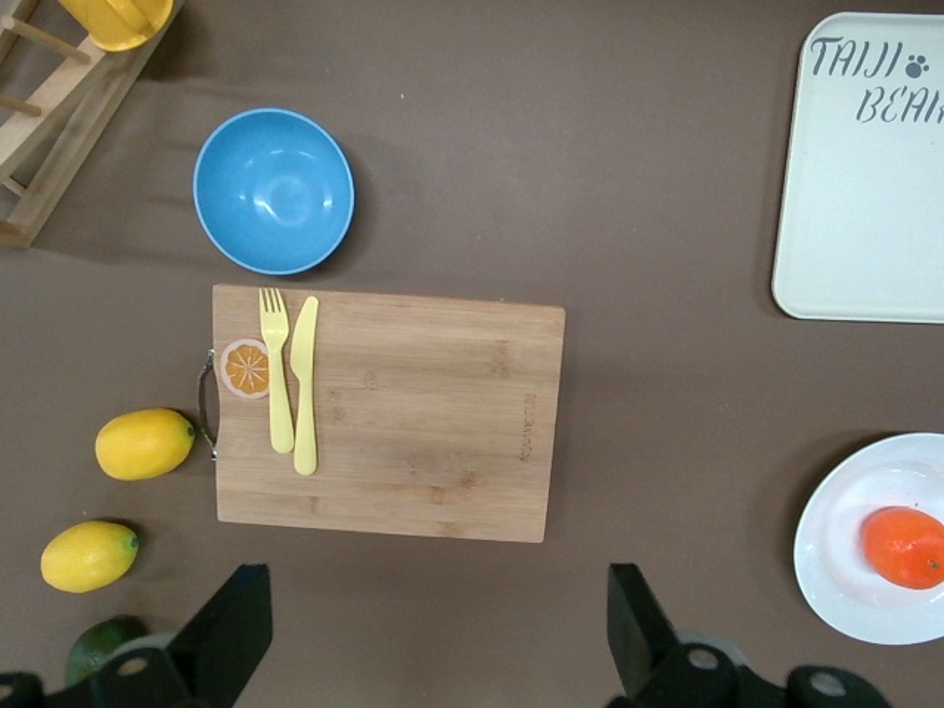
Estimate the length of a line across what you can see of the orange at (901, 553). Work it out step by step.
Real span ~ 7.5 cm
Edges: (901, 508), (901, 586)
Span in the image = 586 - 508 = 78 px
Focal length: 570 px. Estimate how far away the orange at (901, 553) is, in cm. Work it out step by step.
Depth = focal length * real span / span in the image = 570 * 7.5 / 78 = 54.8 cm
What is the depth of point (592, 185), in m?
0.523
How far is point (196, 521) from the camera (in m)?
0.581
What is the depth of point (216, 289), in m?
0.528
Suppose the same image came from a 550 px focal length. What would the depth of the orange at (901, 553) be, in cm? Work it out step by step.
Depth = focal length * real span / span in the image = 550 * 7.5 / 78 = 52.9 cm
